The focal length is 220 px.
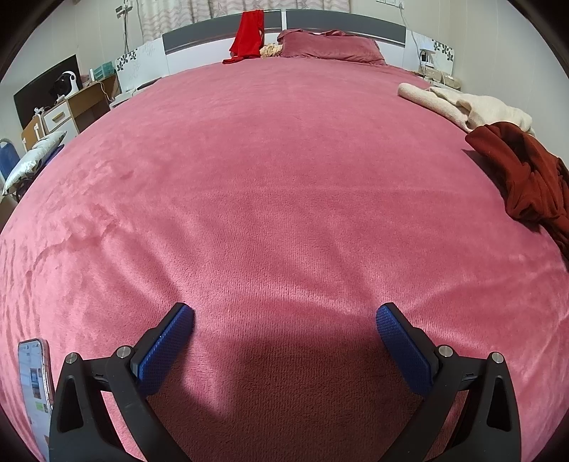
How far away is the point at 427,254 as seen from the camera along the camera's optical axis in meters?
0.105

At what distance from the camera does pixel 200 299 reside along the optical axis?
0.096 meters

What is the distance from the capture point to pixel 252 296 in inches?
3.77

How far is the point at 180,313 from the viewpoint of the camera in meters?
0.081

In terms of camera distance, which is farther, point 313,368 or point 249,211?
point 249,211

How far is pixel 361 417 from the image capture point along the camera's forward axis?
0.200 ft

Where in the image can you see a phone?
[34,387]

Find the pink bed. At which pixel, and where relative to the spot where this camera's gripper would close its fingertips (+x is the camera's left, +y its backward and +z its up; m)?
(270, 171), offset (0.010, -0.023, 0.086)

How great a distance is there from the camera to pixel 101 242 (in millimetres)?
119

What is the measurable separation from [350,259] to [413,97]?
393 mm

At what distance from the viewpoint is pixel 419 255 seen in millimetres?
105

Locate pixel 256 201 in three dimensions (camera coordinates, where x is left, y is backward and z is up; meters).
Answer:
(0.016, -0.133, 0.025)

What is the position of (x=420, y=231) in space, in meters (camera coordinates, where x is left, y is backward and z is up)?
(-0.082, -0.115, 0.006)

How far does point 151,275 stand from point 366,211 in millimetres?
128

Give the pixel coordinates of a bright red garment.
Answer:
(247, 36)

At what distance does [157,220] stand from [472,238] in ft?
0.695

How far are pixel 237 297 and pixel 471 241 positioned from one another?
5.88 inches

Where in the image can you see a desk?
(85, 103)

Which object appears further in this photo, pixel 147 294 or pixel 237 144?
pixel 237 144

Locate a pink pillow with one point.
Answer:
[330,46]

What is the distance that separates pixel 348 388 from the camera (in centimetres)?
7.0
